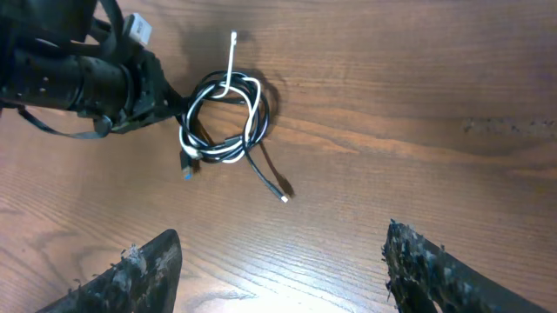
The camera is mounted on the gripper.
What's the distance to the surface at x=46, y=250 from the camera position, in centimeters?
44.4 centimeters
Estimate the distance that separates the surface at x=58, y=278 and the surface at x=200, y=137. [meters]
0.308 meters
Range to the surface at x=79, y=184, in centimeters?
45.2 centimeters
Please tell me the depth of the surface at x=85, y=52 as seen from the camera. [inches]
10.3 inches
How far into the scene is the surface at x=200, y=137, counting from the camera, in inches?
15.5 inches
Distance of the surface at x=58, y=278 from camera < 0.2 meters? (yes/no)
no
